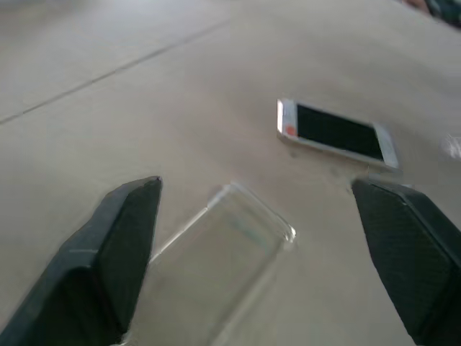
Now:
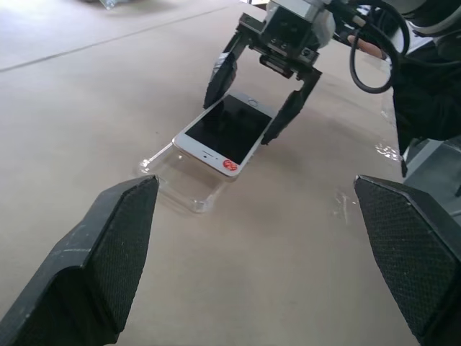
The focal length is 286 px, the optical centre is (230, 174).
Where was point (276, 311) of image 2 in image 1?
out of view
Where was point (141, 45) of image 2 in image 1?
[259, 45]
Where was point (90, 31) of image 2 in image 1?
[211, 28]
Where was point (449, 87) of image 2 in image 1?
out of view
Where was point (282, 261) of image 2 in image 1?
hidden
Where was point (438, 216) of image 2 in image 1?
on the gripper
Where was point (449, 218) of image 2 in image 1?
on the gripper
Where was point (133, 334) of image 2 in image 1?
out of view
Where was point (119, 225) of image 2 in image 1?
on the gripper
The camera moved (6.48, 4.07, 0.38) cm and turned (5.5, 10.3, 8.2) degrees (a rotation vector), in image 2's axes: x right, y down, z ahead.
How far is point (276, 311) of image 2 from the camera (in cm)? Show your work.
Match in image 1: out of view, so can't triangulate
Estimated depth ≈ 16.2 cm
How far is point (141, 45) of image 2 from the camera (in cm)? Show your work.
Match in image 1: (259, 45)
Lens distortion: small
Without the rotation = (259, 45) rotated by (-5.5, -10.3, -8.2) degrees = (191, 77)
Parallax in x = 191 − 141 = 50 px
Pixels from centre = 191 − 230 = -39 px
Depth = (focal length × move right − pixels from centre × move ahead) / parallax = (286 × 6.48 − (-39) × 0.38) / 50 = (1853.28 − (-14.82)) / 50 = 1868.1 / 50 = 37.4 cm
